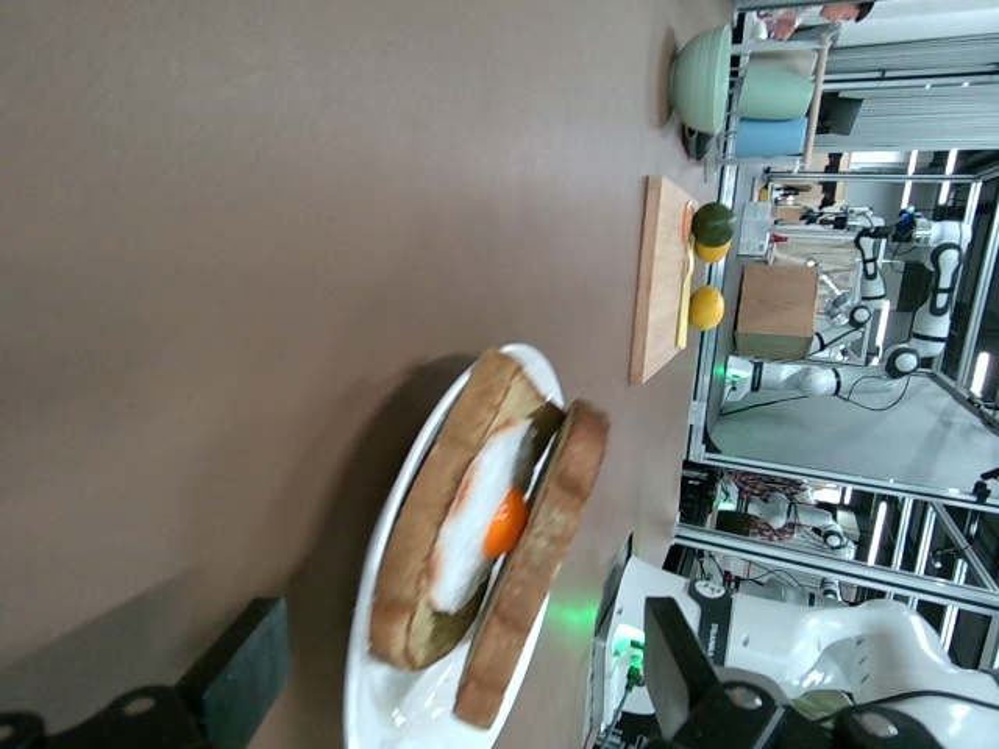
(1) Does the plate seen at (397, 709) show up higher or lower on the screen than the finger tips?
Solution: The plate seen at (397, 709) is lower in the image.
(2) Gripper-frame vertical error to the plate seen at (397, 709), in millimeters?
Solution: You'd move 85 millimeters down.
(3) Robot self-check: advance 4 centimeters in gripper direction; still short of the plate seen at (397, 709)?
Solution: Yes.
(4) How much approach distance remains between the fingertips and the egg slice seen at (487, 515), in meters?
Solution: About 0.082 meters, forward only.
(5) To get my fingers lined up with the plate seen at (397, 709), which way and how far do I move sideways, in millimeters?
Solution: Close to 35 millimeters to the left.
